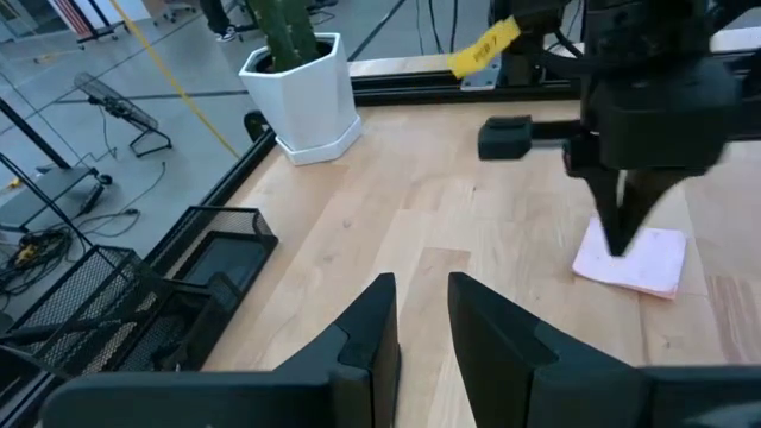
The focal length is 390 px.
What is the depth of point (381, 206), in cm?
45.7
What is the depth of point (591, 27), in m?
0.209
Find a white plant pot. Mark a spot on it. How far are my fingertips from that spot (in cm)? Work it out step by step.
Where the fingertips would meet: at (419, 285), depth ≈ 11.0 cm
White plant pot: at (302, 95), depth ≈ 47.9 cm
Forward = object depth − fingertip depth = 47.9 − 11.0 = 36.9 cm
Right of the fingertips ≈ -11.1 cm
Down from the fingertips ≈ -17.2 cm
Distance = √(forward² + right² + down²) = √(36.9² + (-11.1)² + (-17.2)²) = 42.2 cm
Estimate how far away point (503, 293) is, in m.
0.339
